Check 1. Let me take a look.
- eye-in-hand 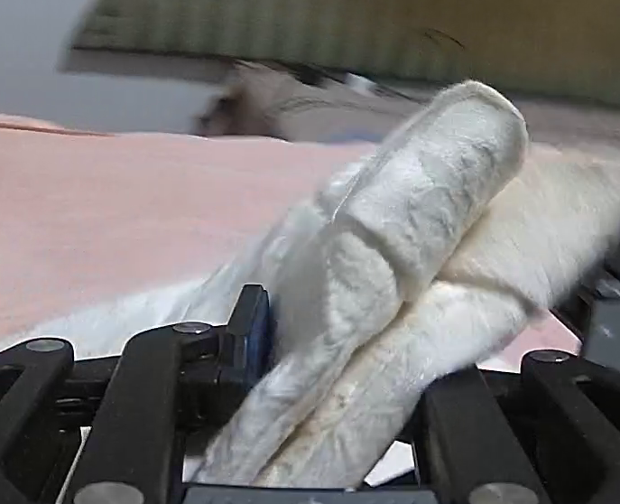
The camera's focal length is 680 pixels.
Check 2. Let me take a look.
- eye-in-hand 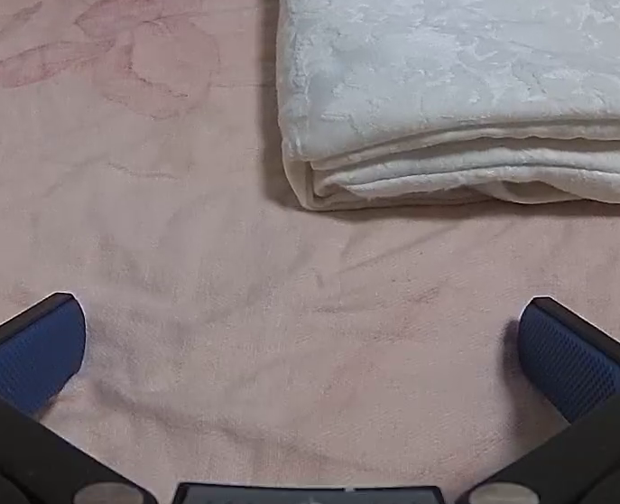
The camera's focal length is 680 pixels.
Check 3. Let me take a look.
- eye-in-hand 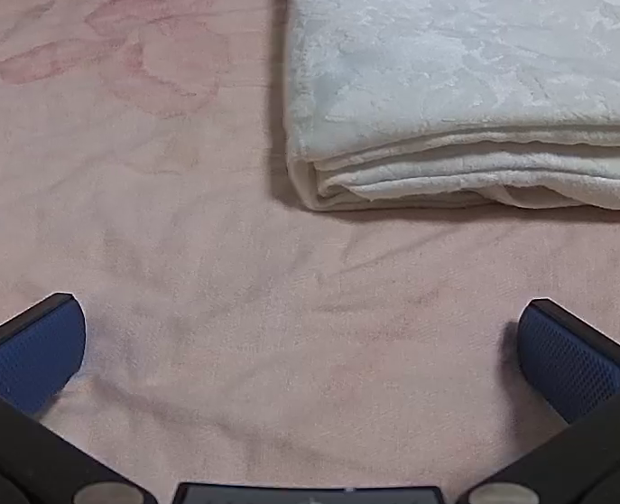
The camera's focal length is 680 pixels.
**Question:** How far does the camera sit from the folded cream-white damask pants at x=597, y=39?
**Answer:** It's 0.18 m away.

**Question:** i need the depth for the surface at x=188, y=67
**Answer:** It's roughly 0.22 m from the lens.

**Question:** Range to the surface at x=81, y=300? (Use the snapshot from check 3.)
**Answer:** 0.15 m from the camera.

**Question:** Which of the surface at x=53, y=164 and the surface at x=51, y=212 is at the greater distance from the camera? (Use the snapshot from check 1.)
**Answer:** The surface at x=53, y=164 is further.

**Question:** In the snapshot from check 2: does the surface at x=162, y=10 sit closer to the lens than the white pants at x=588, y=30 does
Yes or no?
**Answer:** no

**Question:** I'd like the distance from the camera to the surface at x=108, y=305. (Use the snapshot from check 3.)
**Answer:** Maybe 0.15 m.

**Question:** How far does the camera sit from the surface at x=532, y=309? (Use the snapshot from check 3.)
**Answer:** Around 0.13 m.

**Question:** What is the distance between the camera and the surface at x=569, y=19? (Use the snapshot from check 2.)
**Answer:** Close to 0.19 m.

